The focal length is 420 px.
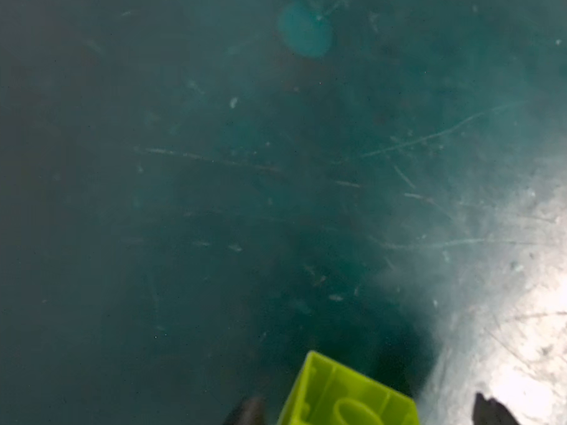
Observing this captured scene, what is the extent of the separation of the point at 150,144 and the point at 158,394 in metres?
0.06

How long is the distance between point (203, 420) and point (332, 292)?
45 millimetres

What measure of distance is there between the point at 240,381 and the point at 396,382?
4.0cm

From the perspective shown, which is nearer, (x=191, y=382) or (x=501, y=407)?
(x=501, y=407)

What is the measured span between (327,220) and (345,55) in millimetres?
39

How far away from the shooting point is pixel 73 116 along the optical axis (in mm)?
114

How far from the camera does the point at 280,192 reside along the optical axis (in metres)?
0.11

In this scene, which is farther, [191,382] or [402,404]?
[191,382]

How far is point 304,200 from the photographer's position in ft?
0.35

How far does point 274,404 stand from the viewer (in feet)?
0.37

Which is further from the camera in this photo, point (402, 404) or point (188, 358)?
point (188, 358)

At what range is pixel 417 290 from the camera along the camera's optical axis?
4.08 inches

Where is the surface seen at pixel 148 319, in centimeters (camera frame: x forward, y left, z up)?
(11.6, 3.2, -2.5)

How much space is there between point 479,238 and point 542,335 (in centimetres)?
3.0

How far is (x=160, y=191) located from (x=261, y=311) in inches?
1.47

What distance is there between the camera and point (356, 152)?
10.3 cm

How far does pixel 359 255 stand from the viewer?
105 millimetres

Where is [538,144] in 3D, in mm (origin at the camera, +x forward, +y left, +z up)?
(95, -65, 16)

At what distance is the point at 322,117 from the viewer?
0.339ft

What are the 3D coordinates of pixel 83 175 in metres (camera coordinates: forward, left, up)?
(0.115, 0.047, 0.009)

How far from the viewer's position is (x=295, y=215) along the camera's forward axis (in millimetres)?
107
